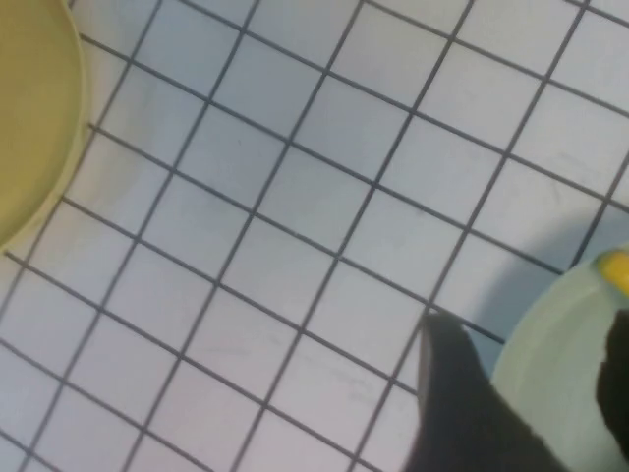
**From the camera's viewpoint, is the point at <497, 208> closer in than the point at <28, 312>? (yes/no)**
yes

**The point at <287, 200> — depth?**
around 12.5 in

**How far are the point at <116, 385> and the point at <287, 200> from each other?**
around 5.3 in

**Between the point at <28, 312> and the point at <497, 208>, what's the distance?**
around 10.4 in

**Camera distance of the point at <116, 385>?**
around 12.6 in

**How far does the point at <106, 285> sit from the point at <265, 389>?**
around 4.3 in

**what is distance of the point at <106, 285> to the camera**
around 13.2 in

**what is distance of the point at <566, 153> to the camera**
around 11.5 in

